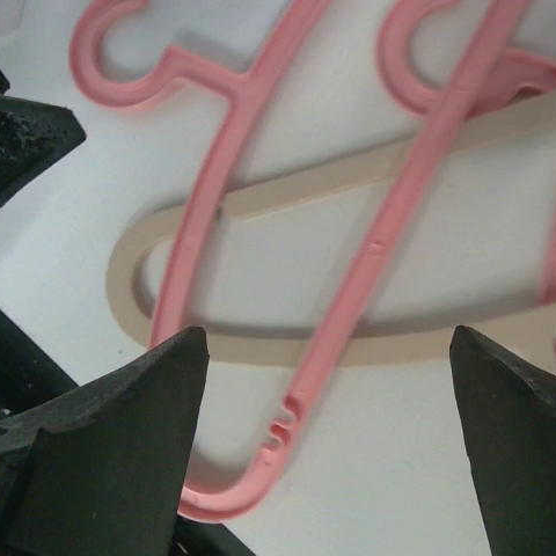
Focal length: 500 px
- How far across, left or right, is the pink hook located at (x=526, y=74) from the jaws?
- 3.9 in to the right.
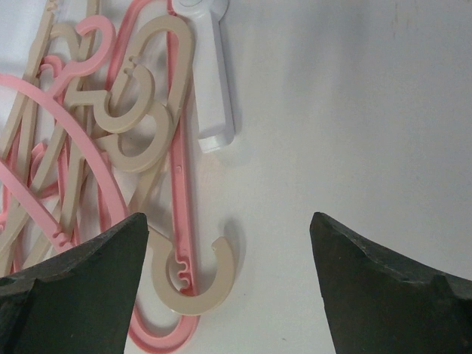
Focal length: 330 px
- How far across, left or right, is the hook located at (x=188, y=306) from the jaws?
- 1.4 in to the left.
